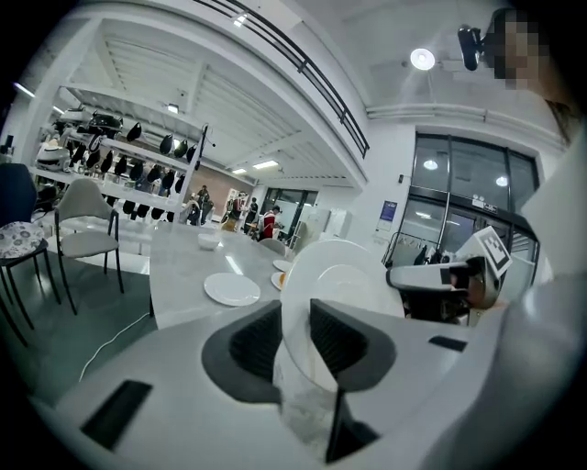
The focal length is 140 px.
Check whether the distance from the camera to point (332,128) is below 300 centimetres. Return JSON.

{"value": true}

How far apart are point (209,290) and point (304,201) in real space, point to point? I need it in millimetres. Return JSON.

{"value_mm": 4855}

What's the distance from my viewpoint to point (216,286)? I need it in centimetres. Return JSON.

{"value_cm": 32.1}

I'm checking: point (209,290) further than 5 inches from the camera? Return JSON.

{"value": true}

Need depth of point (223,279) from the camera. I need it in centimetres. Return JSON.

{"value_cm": 36.6}

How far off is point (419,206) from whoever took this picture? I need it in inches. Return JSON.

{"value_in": 98.5}

